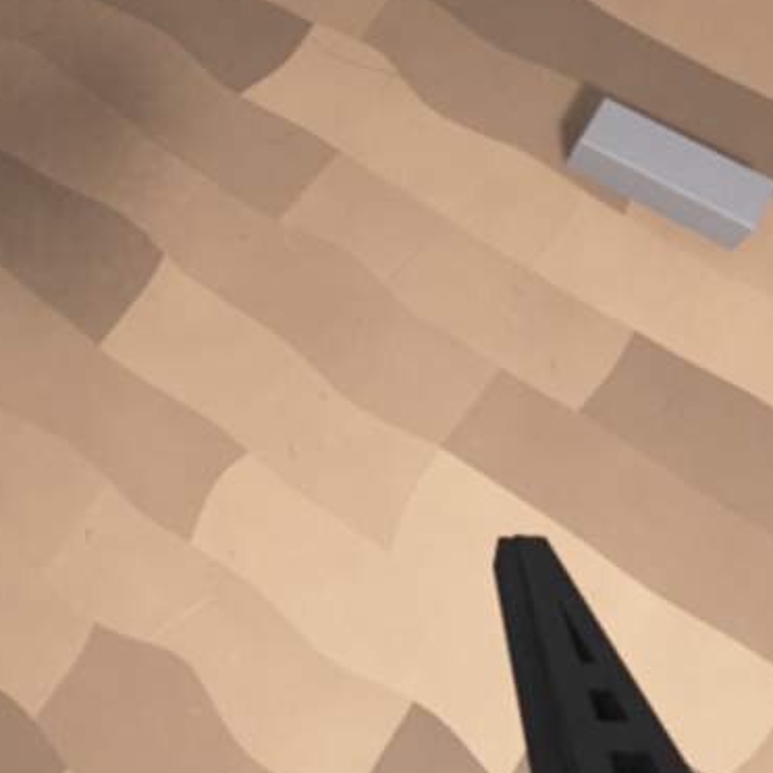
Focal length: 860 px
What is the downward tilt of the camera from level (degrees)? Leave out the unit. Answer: 75
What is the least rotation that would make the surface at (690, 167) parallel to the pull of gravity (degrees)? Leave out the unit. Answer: 90
